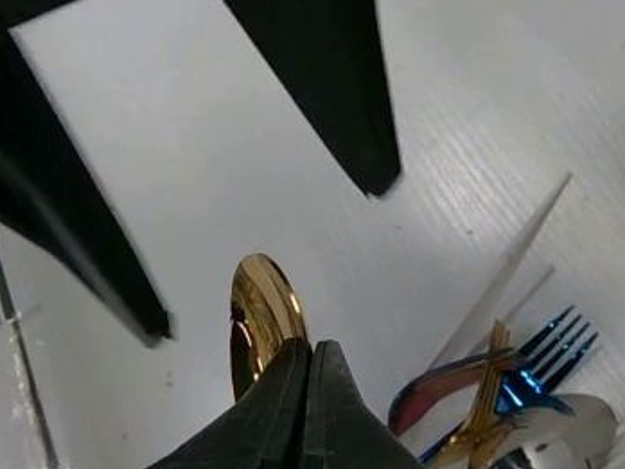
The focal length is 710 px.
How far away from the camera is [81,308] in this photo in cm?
42.5

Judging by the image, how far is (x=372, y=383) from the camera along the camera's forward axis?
0.339m

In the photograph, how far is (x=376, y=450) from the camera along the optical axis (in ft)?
0.278

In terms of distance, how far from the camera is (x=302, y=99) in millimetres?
166

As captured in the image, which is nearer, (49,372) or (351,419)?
(351,419)

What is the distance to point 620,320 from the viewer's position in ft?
0.995

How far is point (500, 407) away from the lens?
1.004ft

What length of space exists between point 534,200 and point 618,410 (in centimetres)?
10.4

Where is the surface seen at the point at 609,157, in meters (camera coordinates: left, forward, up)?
(-0.140, 0.327, 0.036)

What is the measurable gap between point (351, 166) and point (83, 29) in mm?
395

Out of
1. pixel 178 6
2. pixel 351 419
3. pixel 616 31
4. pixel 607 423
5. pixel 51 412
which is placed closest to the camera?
pixel 351 419

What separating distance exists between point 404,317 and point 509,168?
90 millimetres

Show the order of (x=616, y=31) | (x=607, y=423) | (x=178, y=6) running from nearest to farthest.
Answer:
(x=607, y=423) < (x=616, y=31) < (x=178, y=6)

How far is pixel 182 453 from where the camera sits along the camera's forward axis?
86 millimetres

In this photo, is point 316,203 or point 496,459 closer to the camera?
point 496,459

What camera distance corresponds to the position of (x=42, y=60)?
0.507 meters

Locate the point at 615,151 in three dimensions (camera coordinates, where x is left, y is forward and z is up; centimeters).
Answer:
(-14.2, 32.7, 3.9)

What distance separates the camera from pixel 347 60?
14.5cm

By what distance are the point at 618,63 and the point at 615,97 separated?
1.8cm

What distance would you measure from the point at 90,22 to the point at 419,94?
253 mm

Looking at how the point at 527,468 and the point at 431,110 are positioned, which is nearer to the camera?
the point at 527,468

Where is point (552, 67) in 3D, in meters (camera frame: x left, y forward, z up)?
(-0.121, 0.353, 0.084)

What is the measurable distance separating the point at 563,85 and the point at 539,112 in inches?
0.70
